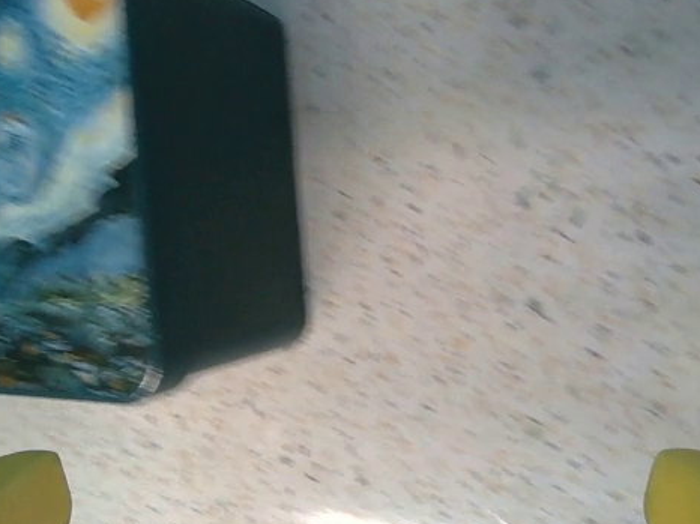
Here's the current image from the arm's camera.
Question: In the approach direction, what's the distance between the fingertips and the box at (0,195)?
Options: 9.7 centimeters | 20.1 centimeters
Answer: 9.7 centimeters

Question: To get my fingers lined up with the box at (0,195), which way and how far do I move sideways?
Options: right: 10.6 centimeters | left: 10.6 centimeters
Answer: left: 10.6 centimeters

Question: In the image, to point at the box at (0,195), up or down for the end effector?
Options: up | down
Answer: up

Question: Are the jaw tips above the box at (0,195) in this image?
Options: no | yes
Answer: no

